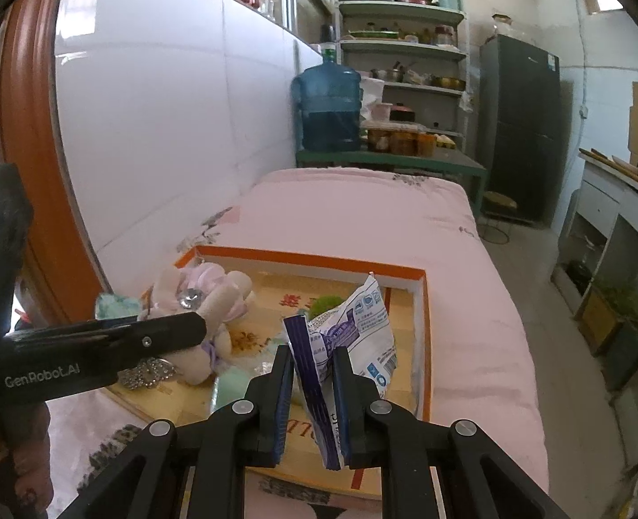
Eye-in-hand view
**Question:** whats closer to the camera the white wall near (164, 133) or the point near (213, 307)
**Answer:** the point near (213, 307)

**Question:** The surface at (404, 151) and the surface at (465, 402): which one is nearer to the camera?
**Answer:** the surface at (465, 402)

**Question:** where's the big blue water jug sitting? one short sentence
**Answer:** The blue water jug is on the green table at the far end of the bed.

**Question:** Between the surface at (465, 402) and the point near (213, 307), how far is it? I need it in mm.
**Answer:** 207 millimeters

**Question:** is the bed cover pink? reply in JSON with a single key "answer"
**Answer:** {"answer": "yes"}

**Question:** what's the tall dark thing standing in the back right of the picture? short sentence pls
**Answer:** It's a tall dark refrigerator.

